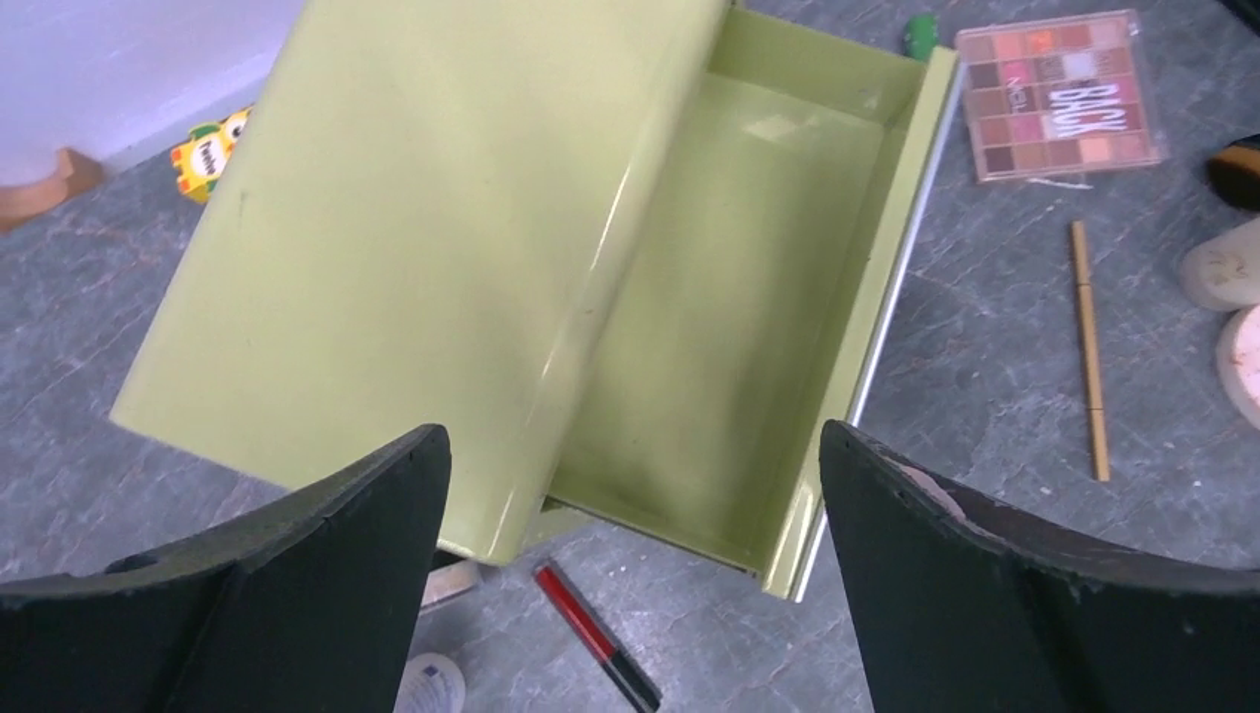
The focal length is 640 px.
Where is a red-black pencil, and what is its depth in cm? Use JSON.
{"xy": [595, 632], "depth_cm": 36.6}
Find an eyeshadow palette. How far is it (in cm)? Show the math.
Location: (1058, 116)
Edge pixels: (965, 108), (1141, 87)
Size in pixels = √((1141 - 965)² + (108 - 87)²) = 177 px
Actual size ≈ 10.2 cm
Depth = focal length × actual size / size in pixels = 640 × 10.2 / 177 = 36.9 cm
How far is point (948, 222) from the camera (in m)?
0.394
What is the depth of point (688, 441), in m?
0.312
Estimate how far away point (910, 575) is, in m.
0.101
